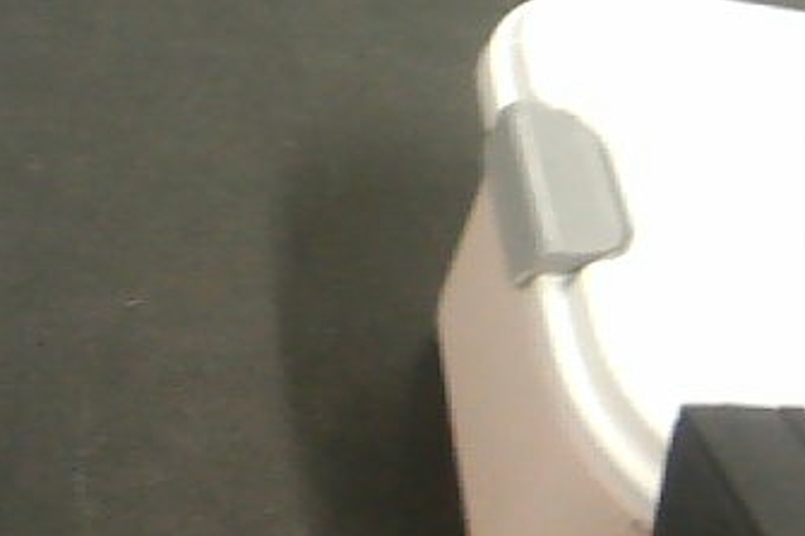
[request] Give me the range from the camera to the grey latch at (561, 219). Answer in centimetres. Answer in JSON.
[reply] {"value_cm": 33.8}
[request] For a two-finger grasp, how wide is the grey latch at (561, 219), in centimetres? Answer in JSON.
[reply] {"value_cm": 3.6}
